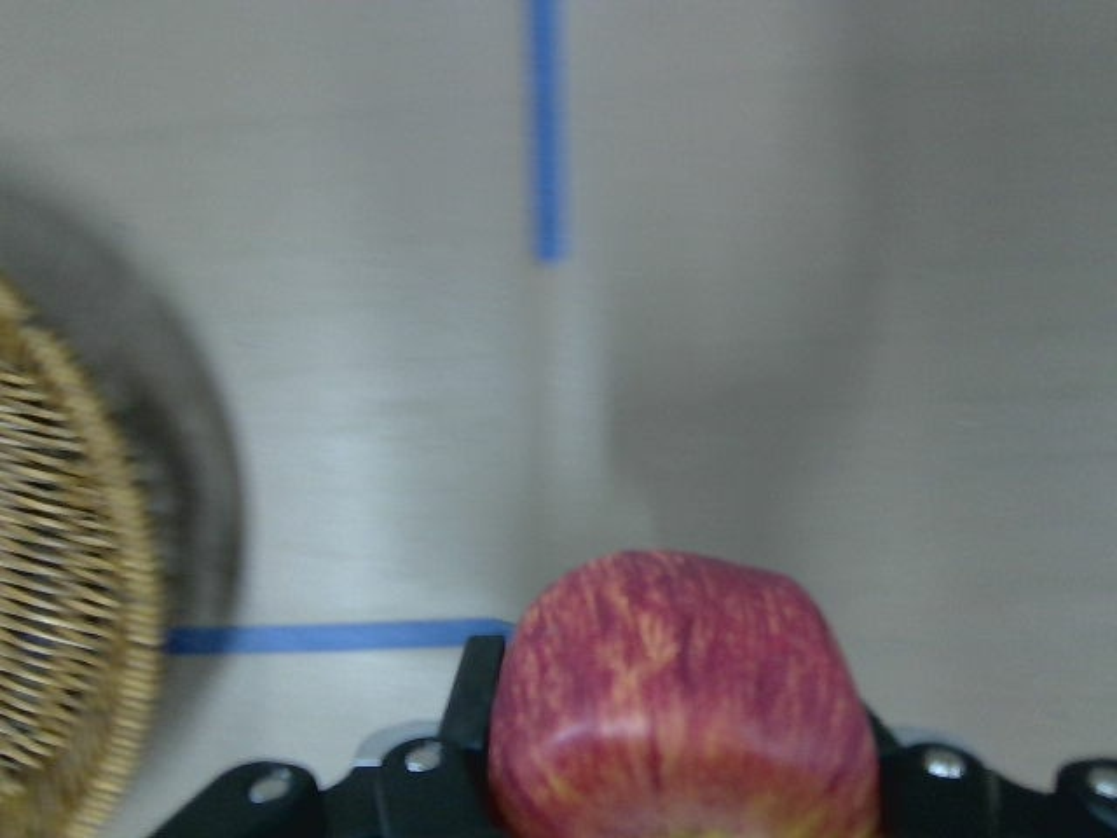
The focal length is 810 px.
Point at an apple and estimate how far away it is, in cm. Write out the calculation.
Location: (676, 699)
Endpoints: (496, 694), (857, 694)
Span in the image = 857 - 496 = 361 px
Physical span ≈ 5.3 cm
Distance from the camera = focal length · physical span / span in the image = 810 · 5.3 / 361 = 11.9 cm
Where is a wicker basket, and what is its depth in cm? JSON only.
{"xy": [79, 563], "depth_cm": 25.8}
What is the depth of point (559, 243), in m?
0.244
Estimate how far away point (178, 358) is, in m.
0.256
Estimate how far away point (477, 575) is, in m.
0.258
